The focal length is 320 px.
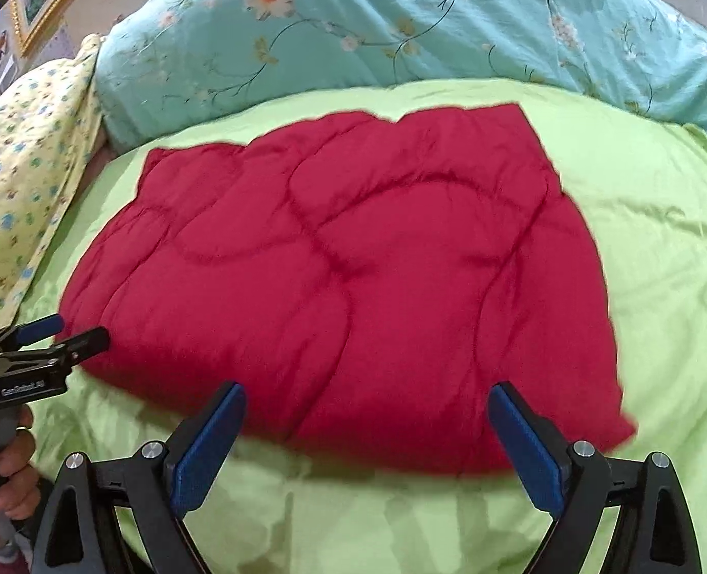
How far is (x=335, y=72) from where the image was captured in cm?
48.3

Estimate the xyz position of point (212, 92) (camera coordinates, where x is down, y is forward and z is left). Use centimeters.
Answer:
(-40.8, 52.1, 29.7)

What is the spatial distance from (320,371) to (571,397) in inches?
4.48

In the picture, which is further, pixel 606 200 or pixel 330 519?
pixel 606 200

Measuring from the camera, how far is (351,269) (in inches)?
6.51

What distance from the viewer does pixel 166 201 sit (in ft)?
0.844

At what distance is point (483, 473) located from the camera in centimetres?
11.7

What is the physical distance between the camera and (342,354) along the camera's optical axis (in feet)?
0.457

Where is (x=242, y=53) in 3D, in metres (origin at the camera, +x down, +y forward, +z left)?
(-0.443, 0.449, 0.214)

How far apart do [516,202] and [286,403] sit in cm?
17.7

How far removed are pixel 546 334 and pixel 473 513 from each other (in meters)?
0.105

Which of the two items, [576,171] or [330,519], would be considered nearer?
[330,519]

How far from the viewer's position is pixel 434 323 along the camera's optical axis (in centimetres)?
14.0

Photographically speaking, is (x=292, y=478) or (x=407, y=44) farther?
(x=407, y=44)

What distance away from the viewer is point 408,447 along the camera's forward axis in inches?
4.89

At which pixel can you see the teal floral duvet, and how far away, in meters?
(409, 36), 0.409 meters

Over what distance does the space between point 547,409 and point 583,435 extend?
24mm

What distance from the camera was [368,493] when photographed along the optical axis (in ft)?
0.516
